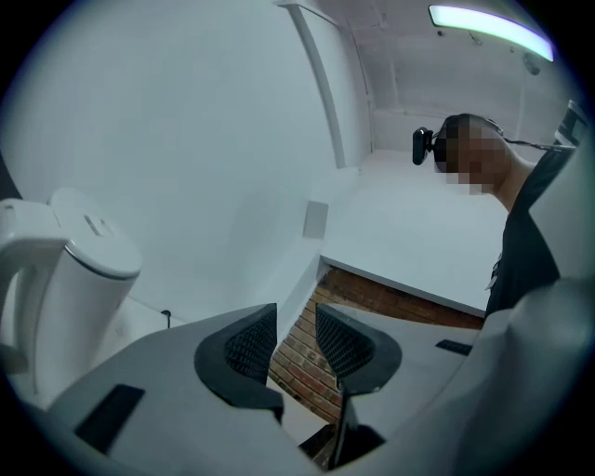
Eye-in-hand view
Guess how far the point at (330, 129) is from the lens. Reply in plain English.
30.3 inches from the camera.
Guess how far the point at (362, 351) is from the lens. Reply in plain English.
2.2 inches.
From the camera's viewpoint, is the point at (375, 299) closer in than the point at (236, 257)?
no
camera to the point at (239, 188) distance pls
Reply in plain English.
The camera is 18.0 inches from the point at (239, 188).
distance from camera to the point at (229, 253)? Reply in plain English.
Around 19.3 inches.
